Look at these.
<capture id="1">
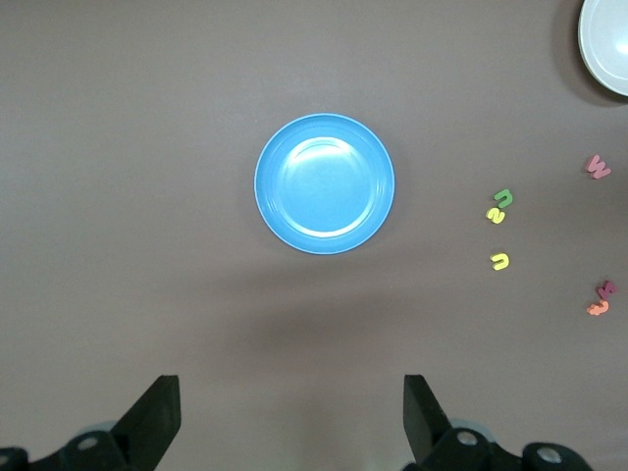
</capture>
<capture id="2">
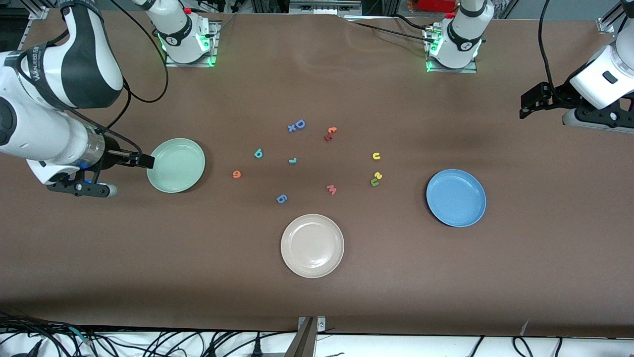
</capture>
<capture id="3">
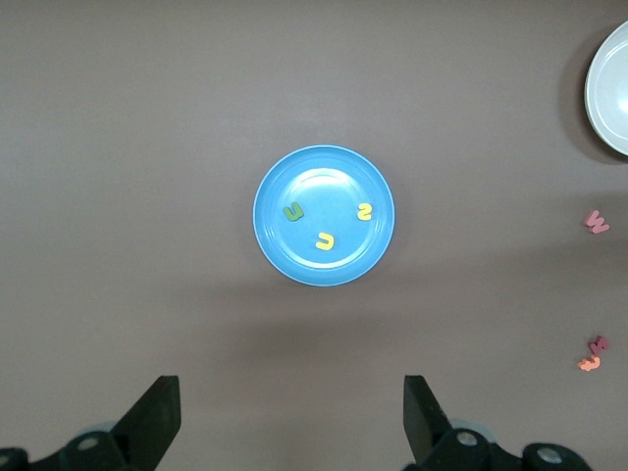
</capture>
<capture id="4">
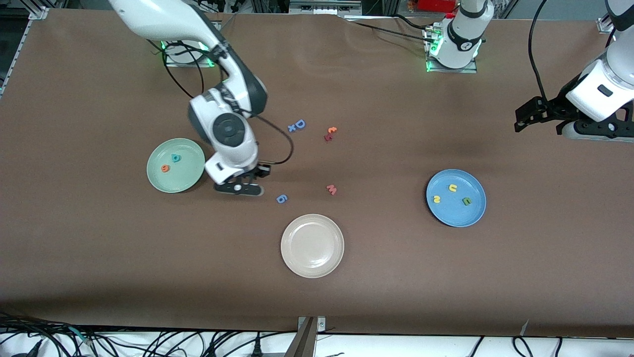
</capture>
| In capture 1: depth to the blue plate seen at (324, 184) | 55.5 centimeters |
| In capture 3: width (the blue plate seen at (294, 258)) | 19.9 centimeters |
